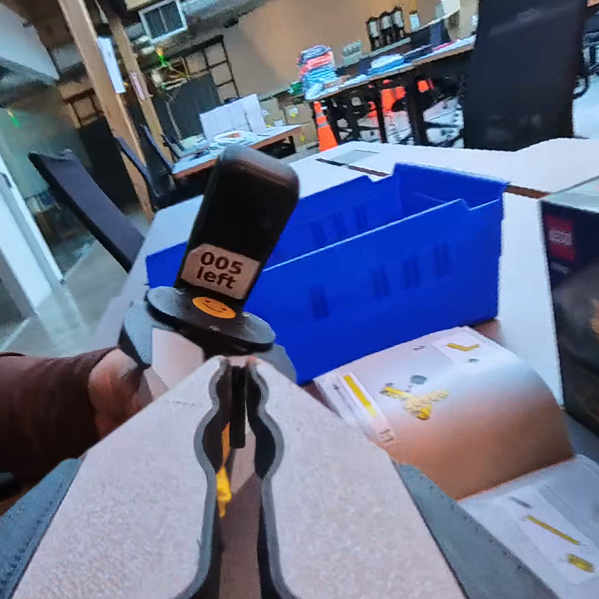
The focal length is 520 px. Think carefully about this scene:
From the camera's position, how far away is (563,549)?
0.718 feet

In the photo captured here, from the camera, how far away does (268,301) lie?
1.267 ft

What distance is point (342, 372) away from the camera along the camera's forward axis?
34.1cm

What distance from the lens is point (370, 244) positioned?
386 mm

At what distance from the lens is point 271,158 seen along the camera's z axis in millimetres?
286

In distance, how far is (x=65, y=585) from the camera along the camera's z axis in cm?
6.2

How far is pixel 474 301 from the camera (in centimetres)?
42.4

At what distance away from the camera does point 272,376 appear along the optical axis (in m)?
0.122

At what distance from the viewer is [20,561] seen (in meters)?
0.065
